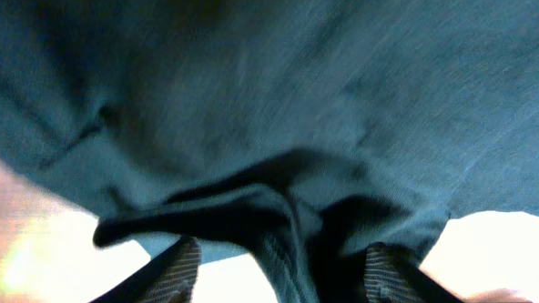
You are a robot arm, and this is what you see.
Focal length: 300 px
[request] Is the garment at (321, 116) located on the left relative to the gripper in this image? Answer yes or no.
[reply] No
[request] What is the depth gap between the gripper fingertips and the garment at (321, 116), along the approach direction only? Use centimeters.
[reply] 2.6
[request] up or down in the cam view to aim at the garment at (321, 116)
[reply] up
